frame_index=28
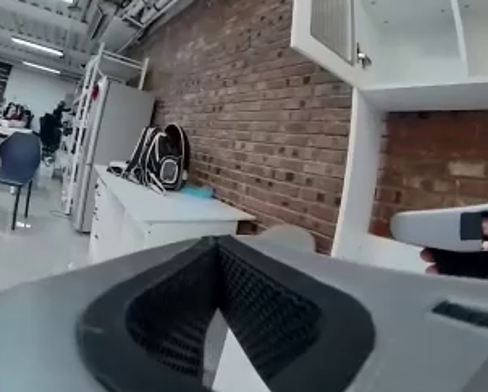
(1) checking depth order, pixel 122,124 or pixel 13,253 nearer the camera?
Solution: pixel 13,253
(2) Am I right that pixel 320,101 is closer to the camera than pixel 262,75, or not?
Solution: yes
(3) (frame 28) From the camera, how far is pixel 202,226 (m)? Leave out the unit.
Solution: 1.09
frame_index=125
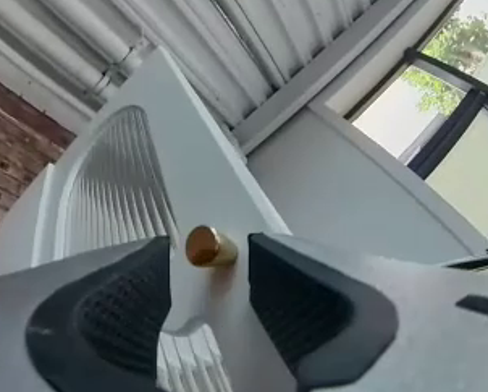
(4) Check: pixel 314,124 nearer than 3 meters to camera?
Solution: yes
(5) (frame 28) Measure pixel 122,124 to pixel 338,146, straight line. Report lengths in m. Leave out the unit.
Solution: 1.95
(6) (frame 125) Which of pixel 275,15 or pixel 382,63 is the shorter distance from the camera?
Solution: pixel 275,15
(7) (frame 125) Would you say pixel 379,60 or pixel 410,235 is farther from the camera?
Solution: pixel 379,60
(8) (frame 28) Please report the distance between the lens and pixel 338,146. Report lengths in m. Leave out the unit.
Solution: 0.99
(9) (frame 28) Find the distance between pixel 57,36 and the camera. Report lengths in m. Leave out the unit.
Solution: 3.05
